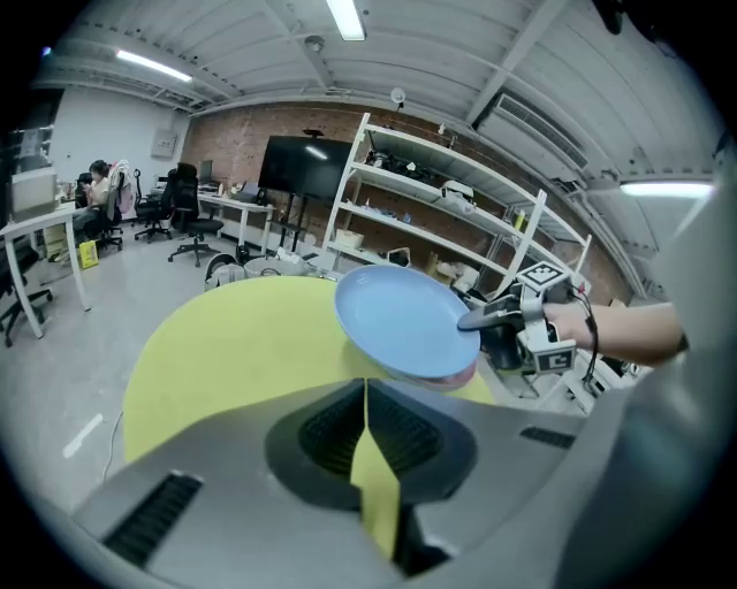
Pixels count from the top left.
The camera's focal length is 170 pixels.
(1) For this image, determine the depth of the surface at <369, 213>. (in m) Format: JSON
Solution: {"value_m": 1.60}
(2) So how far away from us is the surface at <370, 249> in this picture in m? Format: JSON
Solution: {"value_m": 2.30}
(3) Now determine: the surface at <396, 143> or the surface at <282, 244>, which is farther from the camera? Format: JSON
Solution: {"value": "surface at <282, 244>"}
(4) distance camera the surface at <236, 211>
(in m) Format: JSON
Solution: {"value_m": 2.38}
